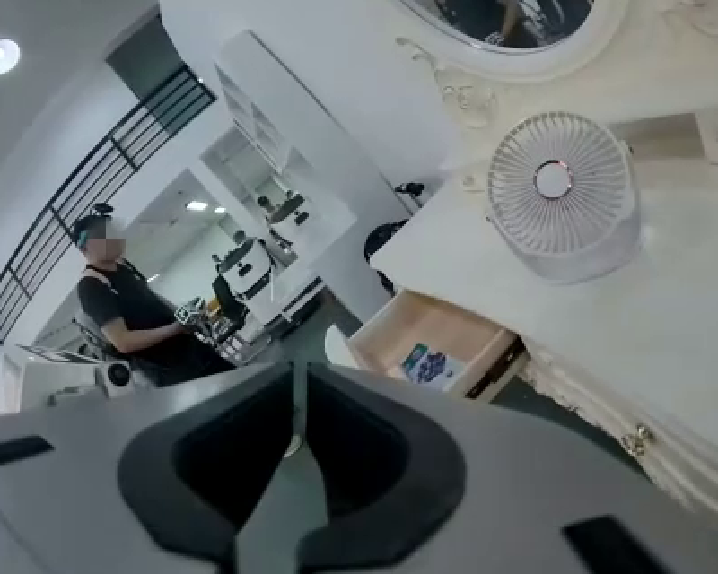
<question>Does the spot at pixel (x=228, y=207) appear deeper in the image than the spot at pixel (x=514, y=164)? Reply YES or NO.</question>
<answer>YES.</answer>
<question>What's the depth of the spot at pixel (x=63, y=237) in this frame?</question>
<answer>Roughly 2.74 m.</answer>
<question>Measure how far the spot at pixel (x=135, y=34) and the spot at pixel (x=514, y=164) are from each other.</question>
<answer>Roughly 5.61 m.</answer>
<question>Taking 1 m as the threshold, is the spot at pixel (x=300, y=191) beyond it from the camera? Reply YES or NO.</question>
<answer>YES.</answer>
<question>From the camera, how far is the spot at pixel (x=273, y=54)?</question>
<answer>Roughly 1.01 m.</answer>
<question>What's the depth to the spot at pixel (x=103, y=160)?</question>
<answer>Roughly 2.65 m.</answer>
